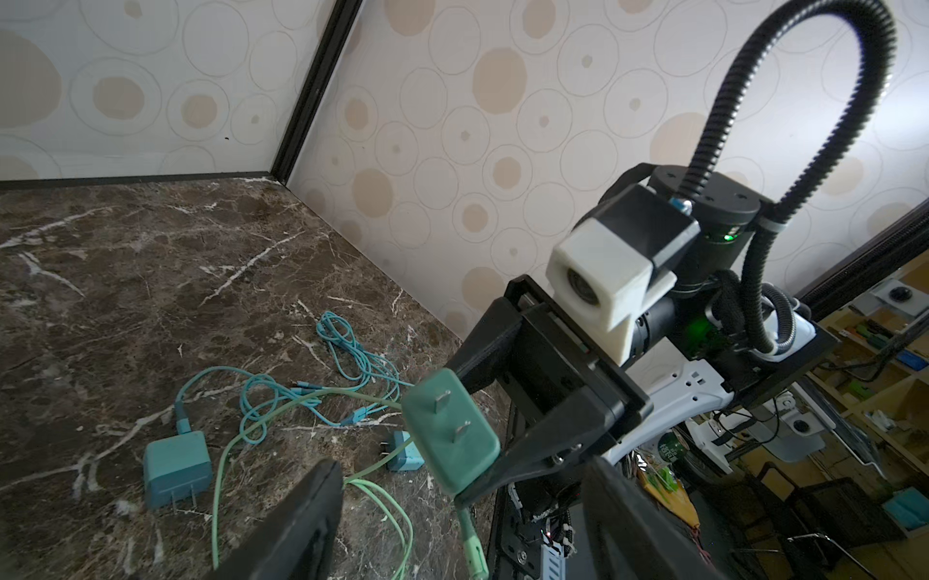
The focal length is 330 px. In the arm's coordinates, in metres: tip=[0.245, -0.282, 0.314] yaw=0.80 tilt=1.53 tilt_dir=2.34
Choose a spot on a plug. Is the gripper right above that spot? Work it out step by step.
Plug: at (175, 462)
Spot straight below the gripper: below the picture
Offset right in the picture ≈ -0.103 m
Offset up in the picture ≈ 0.116 m
Picture right, in the arm's axes = (cos(yaw), sin(yaw)) = (cos(0.80), sin(0.80)) = (0.697, 0.717)
Picture up, in the arm's axes = (-sin(yaw), cos(yaw)) = (-0.717, 0.697)
Move = offset right × picture right + offset up × picture up = -0.103 × (0.697, 0.717) + 0.116 × (-0.717, 0.697) = (-0.155, 0.007) m
Goal = tip + move = (0.245, -0.282) + (-0.155, 0.007) = (0.090, -0.275) m
Length of the move = √((-0.155)² + 0.007²) = 0.155 m
Lined up (within 0.02 m)? 0.155 ≥ 0.02, so no
